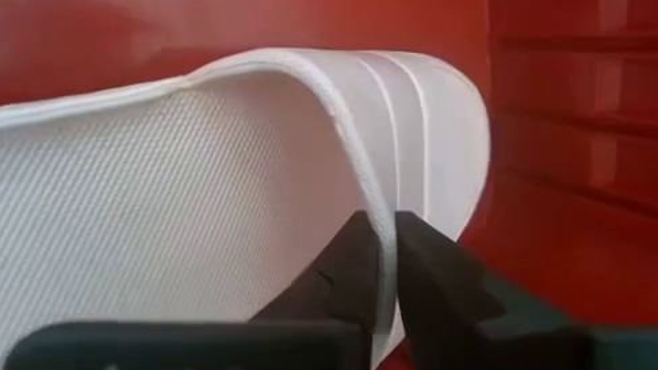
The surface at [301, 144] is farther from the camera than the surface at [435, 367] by 7.6 centimetres.
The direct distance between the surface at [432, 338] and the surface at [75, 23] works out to 12.7 centimetres.
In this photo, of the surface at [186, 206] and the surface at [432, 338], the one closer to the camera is the surface at [432, 338].
